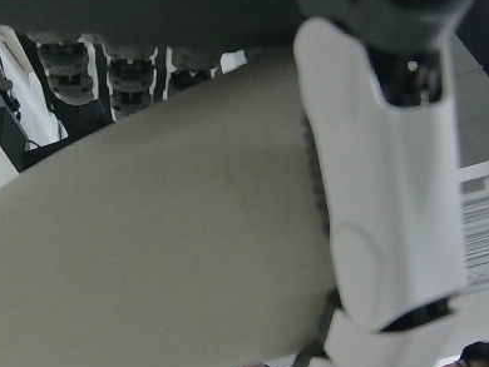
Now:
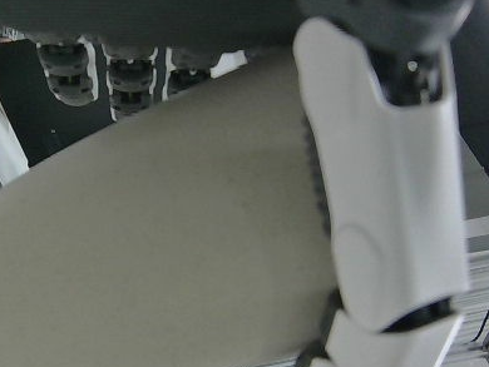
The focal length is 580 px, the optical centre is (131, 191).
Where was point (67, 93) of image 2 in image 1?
on the gripper
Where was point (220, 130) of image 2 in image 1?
moved
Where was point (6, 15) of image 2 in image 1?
on the gripper
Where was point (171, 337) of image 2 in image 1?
moved
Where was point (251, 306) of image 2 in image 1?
moved
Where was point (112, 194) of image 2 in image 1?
moved
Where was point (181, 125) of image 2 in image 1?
moved
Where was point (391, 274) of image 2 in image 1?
moved
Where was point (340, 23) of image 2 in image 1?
on the gripper
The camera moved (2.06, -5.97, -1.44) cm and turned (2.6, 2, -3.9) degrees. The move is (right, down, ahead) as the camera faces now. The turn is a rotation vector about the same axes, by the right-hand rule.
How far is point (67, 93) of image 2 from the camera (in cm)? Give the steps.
In image 1: it moves with the camera, so can't triangulate
Estimated depth ≈ 19.2 cm
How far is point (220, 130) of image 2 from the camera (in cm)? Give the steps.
In image 1: it moved, so can't triangulate
Estimated depth ≈ 10.8 cm
